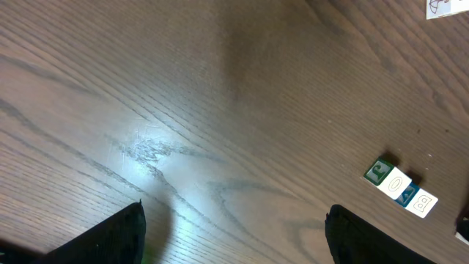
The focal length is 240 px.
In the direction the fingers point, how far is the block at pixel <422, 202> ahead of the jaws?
14.2 centimetres forward.
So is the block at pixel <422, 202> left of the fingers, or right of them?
Pretty sure it's right.
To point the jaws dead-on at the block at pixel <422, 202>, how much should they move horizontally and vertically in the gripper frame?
You'd move 21.9 centimetres right and 12.3 centimetres down.
